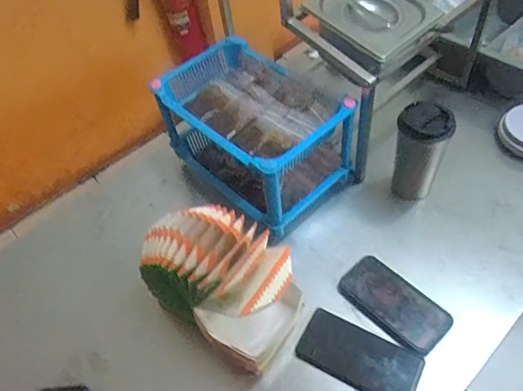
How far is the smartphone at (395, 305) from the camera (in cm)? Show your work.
Opposite edges: (348, 270), (439, 341)
Actual size parallel to the image plane ≈ 17.7 cm
Apparent size = √((439 − 348)² + (341 − 270)²) = 115 px
Focal length ≈ 440 px
Distance = focal length × actual size ÷ apparent size = 440 × 17.7 ÷ 115 = 67.7 cm
